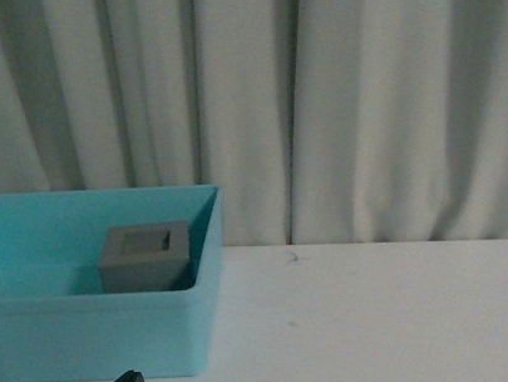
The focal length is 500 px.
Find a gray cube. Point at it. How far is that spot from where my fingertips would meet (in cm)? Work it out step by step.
Where the fingertips would meet: pixel (326, 374), depth: about 10.0 cm
Gray cube: pixel (144, 256), depth: about 50.3 cm
Ahead = object depth - fingertip depth = 50.3 - 10.0 = 40.3 cm
Right of the fingertips: about -15.1 cm
Down from the fingertips: about -2.8 cm
Total distance = sqrt(ahead^2 + right^2 + down^2) = sqrt(40.3^2 + (-15.1)^2 + (-2.8)^2) = 43.1 cm
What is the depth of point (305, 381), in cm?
46.8
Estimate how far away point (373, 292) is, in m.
0.590
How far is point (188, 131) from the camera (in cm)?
60.3
